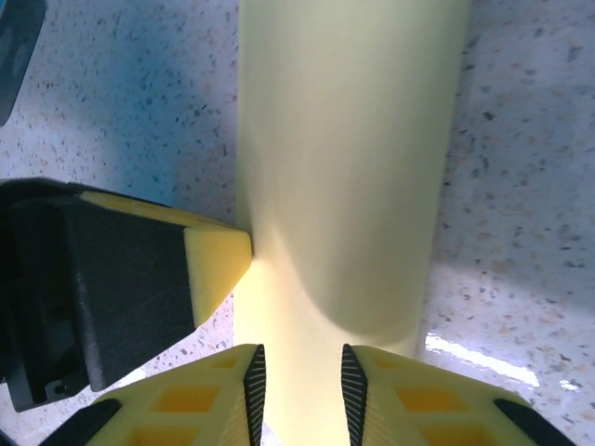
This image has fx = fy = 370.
The estimated depth of pixel (447, 32) from the camera is 4.0 inches.
The segment joining pixel (468, 196) and pixel (510, 274) has a length of 1.1 inches.
The distance between the lens and pixel (51, 269) is 4.0 inches.
The real-world distance between pixel (447, 32) and pixel (285, 287) is approximately 4.0 inches.
